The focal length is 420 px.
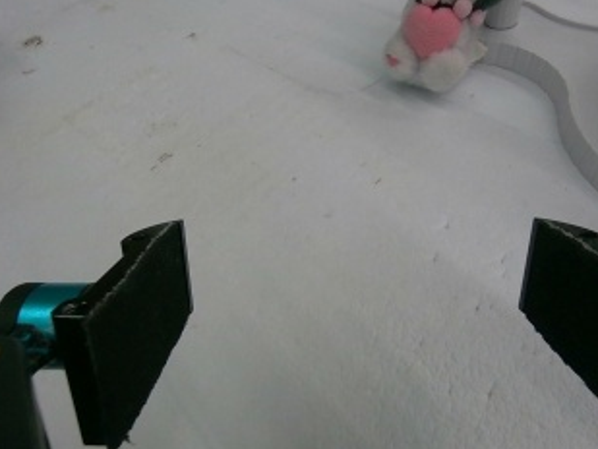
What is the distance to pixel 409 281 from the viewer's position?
0.18 m

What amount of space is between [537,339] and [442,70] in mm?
146

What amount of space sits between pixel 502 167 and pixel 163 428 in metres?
0.19

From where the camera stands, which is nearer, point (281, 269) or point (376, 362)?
point (376, 362)

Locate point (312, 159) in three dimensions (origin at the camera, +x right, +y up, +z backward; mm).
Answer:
(8, 36, -231)

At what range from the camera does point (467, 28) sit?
22.0 centimetres

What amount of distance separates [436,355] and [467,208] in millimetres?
75

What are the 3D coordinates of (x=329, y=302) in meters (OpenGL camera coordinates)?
(0.013, -0.033, -0.176)

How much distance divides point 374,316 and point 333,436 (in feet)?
0.16

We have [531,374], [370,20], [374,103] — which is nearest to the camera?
[531,374]

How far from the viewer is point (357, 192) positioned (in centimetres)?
21.2

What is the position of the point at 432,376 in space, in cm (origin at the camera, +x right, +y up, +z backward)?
(4.9, -5.6, -15.2)

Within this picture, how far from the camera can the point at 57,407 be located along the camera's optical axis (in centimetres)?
16.7

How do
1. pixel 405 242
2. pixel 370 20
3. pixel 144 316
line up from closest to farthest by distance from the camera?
1. pixel 144 316
2. pixel 405 242
3. pixel 370 20

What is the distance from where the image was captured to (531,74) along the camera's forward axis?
0.809 feet

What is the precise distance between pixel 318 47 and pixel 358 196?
5.81 inches

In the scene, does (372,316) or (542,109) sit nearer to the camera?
(372,316)

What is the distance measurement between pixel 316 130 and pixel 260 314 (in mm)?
119

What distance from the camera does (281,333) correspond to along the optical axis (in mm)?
171

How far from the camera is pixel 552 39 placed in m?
0.25

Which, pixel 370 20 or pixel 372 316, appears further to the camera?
pixel 370 20

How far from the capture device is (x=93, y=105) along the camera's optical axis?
0.30m

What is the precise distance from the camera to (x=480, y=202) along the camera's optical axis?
0.20 metres
